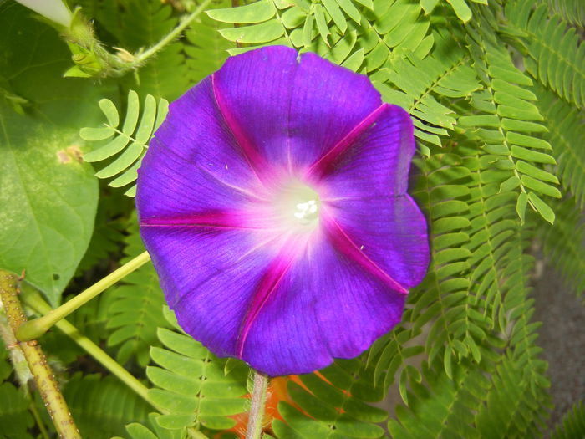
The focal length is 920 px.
- What's the range from the camera to the leaf stalk at column 78, row 300?
- ~8.6 in
